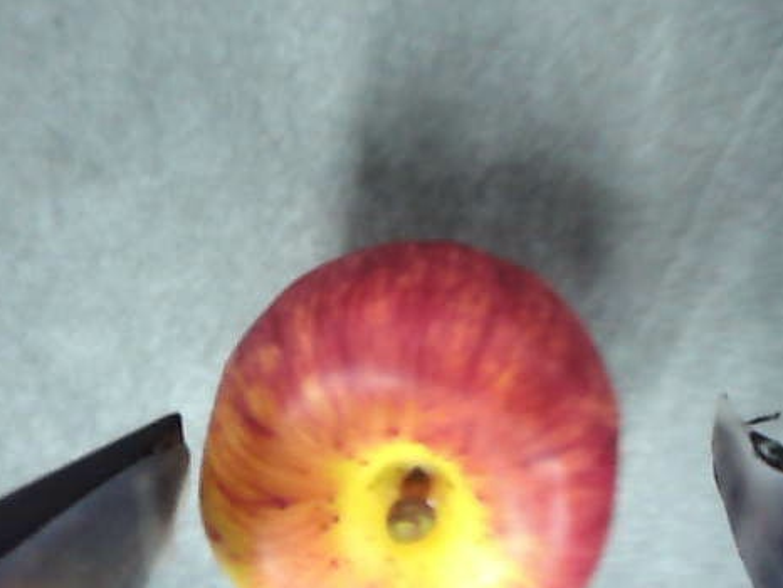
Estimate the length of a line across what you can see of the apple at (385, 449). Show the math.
True span ≈ 6.3 cm
Opposite edges: (210, 427), (613, 478)
Apparent span = sqrt((613 - 210)^2 + (478 - 427)^2) = 406 px
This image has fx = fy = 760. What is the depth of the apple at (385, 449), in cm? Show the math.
Distance from the camera = focal length * true span / apparent span = 760 * 6.3 / 406 = 11.8 cm
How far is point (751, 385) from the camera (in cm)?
17.1
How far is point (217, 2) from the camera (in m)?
0.172
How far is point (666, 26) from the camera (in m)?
0.165
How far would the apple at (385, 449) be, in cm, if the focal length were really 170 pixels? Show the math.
Distance from the camera = focal length * true span / apparent span = 170 * 6.3 / 406 = 2.6 cm
